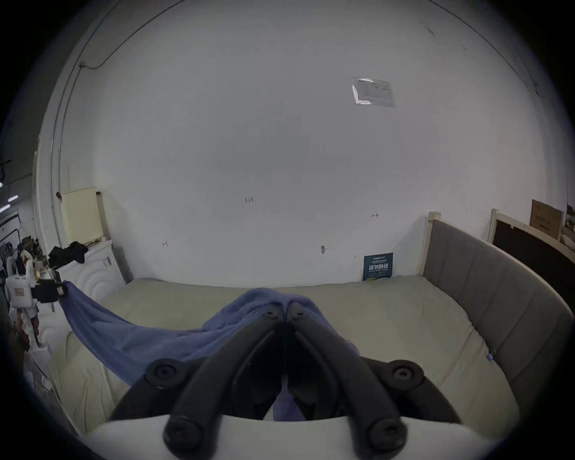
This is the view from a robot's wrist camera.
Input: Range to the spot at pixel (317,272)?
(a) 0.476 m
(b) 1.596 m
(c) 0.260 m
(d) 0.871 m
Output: d
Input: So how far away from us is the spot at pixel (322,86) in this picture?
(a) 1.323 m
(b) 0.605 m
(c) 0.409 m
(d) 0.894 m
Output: b
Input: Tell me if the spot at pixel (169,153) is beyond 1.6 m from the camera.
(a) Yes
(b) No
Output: b
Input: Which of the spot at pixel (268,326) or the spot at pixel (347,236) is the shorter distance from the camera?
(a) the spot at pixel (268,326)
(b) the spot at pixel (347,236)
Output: a
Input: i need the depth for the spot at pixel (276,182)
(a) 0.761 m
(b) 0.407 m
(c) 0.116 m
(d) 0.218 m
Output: a
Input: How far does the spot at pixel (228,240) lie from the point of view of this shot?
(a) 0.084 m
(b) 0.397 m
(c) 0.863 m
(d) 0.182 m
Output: c
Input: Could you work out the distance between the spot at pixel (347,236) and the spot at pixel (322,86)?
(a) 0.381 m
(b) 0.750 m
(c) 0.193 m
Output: b
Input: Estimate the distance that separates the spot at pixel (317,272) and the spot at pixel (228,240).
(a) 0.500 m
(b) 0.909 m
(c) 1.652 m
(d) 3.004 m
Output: a
